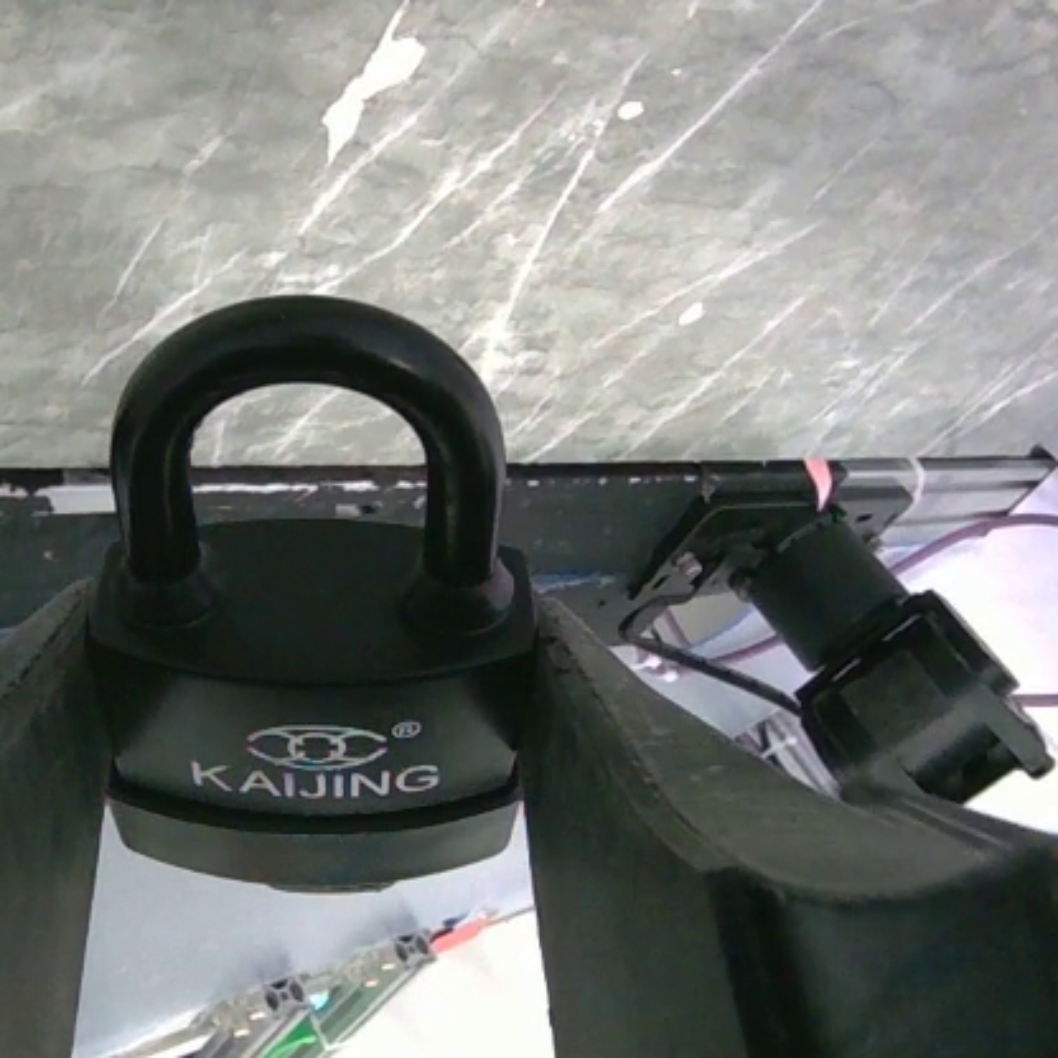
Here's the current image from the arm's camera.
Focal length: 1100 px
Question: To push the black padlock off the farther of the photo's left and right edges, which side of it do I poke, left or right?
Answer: left

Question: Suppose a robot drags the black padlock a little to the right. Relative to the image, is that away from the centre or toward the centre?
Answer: toward the centre

